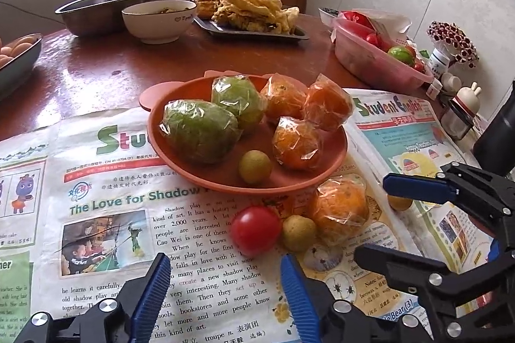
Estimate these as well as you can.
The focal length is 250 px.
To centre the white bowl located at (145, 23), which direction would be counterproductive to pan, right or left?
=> right
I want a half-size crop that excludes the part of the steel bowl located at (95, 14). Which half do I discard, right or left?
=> left
